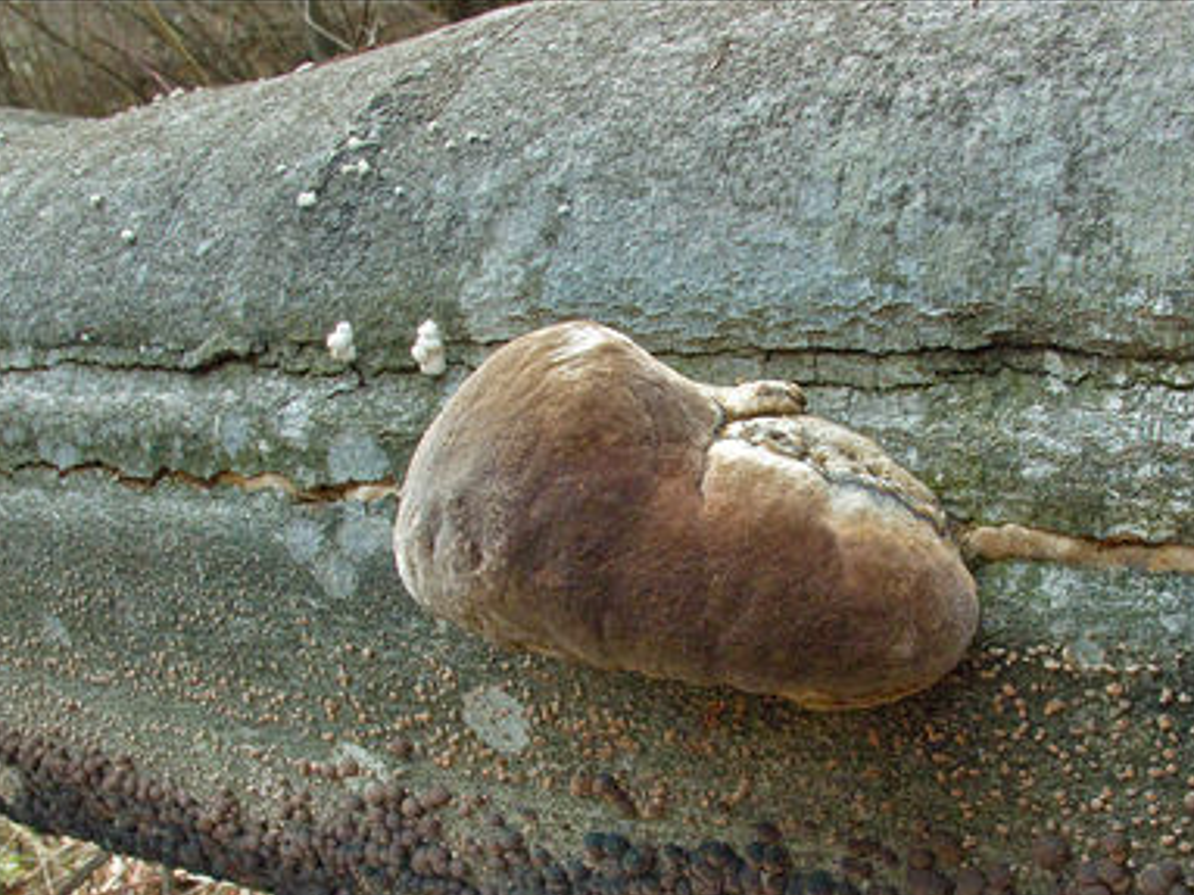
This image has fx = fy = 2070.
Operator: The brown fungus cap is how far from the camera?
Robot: 0.439 m
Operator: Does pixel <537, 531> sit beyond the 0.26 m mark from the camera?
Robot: yes
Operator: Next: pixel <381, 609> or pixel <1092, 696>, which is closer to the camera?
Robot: pixel <1092, 696>
